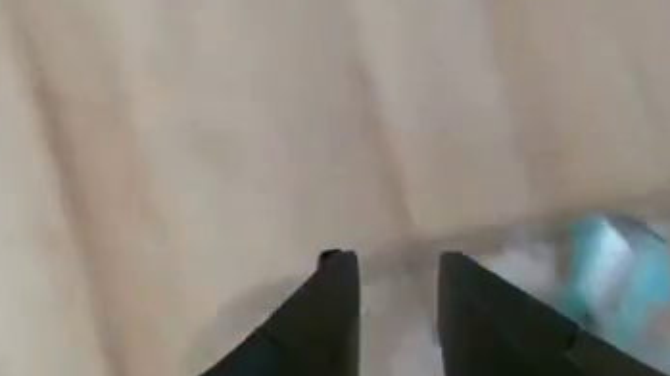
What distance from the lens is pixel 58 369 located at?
26.6 cm

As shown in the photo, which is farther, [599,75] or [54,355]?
[54,355]

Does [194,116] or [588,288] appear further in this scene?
[194,116]

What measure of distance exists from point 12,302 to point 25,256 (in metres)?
0.02

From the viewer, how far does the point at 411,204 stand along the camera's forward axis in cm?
23.9

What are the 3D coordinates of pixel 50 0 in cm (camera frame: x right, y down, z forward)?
(-11.7, -7.7, 25.6)

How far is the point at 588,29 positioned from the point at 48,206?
22.6cm

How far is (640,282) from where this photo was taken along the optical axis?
22.6 cm

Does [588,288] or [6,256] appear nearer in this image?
[588,288]

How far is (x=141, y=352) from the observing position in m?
0.26

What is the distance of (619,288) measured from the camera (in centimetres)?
22.7

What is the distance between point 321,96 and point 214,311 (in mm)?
97

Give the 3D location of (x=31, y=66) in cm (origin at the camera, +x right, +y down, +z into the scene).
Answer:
(-12.6, -5.1, 25.9)

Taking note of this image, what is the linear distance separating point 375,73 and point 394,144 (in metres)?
0.03

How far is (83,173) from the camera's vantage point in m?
0.26

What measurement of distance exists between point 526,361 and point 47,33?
0.25 m

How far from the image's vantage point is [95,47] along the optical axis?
0.834ft

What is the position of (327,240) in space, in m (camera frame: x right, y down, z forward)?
(-0.003, 0.021, 0.245)

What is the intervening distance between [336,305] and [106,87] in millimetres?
203

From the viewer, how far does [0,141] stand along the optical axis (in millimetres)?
263

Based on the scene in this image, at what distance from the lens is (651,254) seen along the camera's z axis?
0.741 feet
